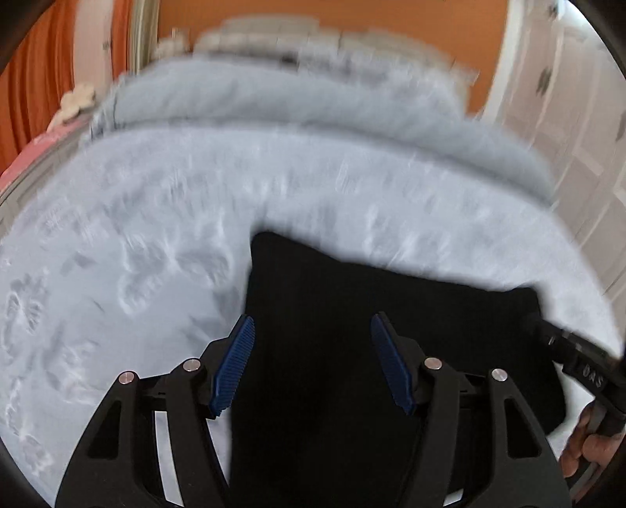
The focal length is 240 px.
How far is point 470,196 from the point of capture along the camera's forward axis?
44.6 centimetres

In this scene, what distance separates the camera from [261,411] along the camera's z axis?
13.6cm

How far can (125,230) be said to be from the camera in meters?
0.254

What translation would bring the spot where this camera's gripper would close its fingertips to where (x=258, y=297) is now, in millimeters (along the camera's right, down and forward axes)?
(-44, 2, 67)

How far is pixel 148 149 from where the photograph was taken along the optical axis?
426mm

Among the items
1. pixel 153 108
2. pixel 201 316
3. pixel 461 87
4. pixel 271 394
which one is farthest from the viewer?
pixel 461 87

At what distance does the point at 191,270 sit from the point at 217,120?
0.531 metres

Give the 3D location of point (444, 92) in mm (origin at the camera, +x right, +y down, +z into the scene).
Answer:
(665, -812, 870)

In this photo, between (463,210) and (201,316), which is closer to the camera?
(201,316)

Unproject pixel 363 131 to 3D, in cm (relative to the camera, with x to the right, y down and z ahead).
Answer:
(13.5, -32.1, 56.4)

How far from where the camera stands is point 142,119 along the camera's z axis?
21.21 inches

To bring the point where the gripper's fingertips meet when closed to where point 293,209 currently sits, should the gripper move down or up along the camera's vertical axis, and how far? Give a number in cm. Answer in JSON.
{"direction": "up", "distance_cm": 9.4}

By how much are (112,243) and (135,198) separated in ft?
0.331

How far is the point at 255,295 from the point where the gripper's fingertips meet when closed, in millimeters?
83

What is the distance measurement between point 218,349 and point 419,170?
21.02 inches

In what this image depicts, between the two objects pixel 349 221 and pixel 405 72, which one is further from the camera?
pixel 405 72

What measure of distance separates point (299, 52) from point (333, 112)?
1.971 ft

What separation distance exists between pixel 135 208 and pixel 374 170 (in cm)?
42.6

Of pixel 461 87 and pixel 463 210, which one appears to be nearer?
pixel 463 210

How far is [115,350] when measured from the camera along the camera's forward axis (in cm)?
15.4

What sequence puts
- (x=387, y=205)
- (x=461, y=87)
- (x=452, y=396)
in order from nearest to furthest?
(x=452, y=396)
(x=387, y=205)
(x=461, y=87)

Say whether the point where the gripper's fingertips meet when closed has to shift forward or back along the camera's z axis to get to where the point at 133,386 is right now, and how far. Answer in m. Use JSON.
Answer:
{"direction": "back", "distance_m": 0.074}

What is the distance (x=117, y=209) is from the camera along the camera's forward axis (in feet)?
0.920

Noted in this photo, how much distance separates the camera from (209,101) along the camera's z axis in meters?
0.538

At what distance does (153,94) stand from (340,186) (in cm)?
68.3

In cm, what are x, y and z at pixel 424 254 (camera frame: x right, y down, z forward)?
(14.7, 0.0, 29.1)

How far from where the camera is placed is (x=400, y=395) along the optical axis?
0.071 meters
